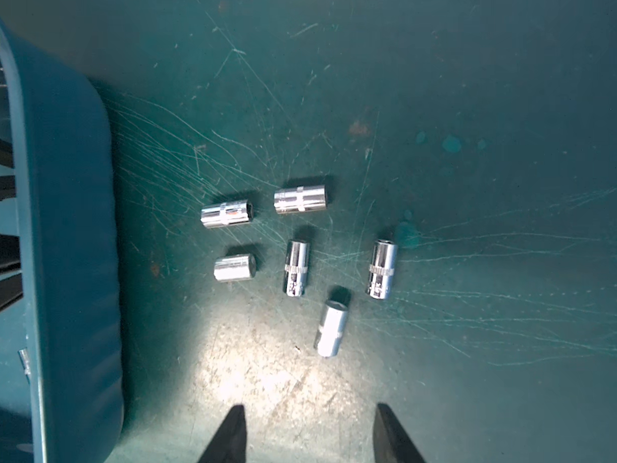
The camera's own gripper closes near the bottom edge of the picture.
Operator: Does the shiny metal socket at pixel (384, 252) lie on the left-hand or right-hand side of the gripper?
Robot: Right.
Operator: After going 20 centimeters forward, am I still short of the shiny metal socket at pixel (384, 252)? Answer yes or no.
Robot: No.
